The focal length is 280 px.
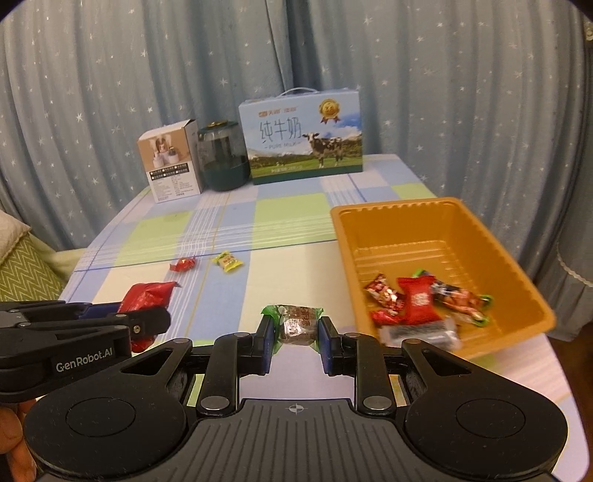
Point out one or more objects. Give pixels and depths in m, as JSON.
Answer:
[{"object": "orange tray", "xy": [519, 274], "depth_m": 0.244}, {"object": "green wrapper", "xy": [297, 323], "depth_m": 0.135}]

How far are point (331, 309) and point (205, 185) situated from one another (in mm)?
535

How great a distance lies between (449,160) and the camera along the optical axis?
2.690 feet

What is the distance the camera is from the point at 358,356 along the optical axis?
0.082 metres

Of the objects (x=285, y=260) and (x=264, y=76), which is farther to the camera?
(x=264, y=76)

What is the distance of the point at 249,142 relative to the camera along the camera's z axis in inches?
23.69

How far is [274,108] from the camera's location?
558 mm

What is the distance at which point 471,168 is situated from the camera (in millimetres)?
904

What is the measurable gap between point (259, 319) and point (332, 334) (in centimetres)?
24.6

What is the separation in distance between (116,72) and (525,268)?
1986mm

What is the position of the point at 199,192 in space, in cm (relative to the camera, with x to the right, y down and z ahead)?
(-25.0, -16.3, 66.9)

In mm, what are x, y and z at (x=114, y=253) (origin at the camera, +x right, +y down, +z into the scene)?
(-393, -7, 508)

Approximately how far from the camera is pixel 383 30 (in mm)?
574

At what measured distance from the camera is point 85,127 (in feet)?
2.269

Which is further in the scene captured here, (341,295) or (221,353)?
(341,295)

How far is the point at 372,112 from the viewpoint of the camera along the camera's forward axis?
74.2 cm

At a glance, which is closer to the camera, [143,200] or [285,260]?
[285,260]

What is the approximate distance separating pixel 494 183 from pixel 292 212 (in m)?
0.924
